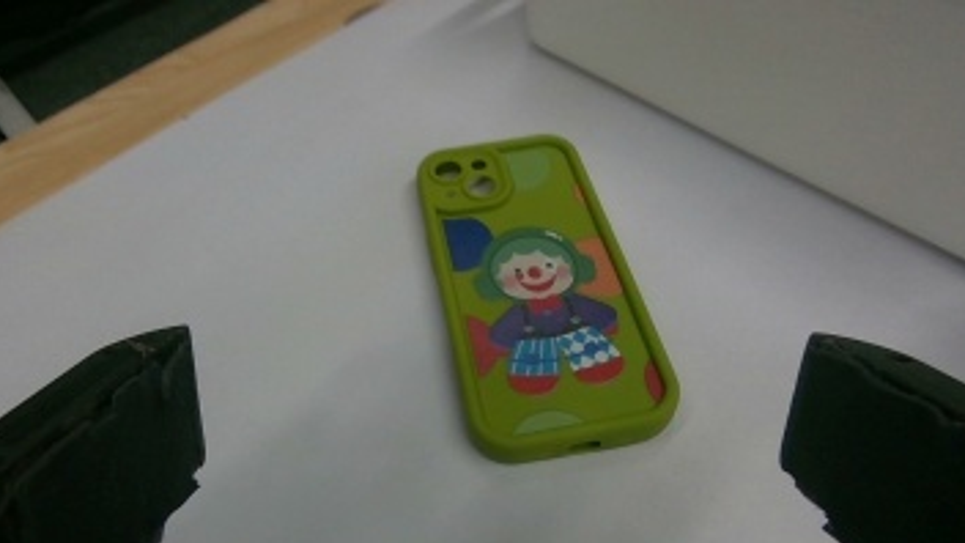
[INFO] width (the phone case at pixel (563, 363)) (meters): 0.075
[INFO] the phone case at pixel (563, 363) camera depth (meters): 0.216
